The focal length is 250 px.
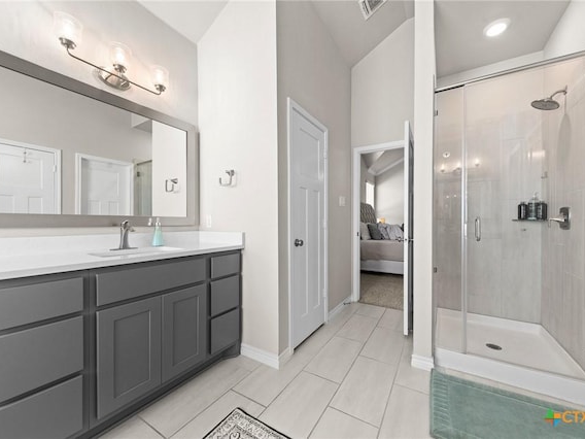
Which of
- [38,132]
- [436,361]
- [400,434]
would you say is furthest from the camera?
[436,361]

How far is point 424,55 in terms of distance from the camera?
6.03ft

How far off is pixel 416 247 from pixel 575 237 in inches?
43.7

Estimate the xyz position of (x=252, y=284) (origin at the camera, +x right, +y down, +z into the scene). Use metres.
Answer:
(-0.31, 0.52, 2.02)

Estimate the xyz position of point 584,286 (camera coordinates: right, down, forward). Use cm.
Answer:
(197, 45, 163)

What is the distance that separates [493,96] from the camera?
87.5 inches

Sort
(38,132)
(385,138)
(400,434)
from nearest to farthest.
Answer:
(400,434)
(38,132)
(385,138)

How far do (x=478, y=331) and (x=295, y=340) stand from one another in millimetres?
1712

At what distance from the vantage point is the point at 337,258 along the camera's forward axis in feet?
9.69

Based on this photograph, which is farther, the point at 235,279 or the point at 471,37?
the point at 471,37

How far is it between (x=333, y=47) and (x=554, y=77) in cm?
204

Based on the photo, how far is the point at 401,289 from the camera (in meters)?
3.77

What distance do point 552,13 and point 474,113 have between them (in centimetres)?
92

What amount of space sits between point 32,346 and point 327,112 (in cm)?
272

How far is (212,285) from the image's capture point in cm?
181

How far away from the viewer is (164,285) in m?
1.51

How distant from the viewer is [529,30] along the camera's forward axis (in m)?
2.26

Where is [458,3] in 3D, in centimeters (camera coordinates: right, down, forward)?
(135, -174, 199)

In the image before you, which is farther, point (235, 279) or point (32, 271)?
point (235, 279)

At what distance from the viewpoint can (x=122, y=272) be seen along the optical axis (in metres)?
1.32

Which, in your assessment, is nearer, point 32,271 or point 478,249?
point 32,271

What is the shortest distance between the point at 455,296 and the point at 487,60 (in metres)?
2.61

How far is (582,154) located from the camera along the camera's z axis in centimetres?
166
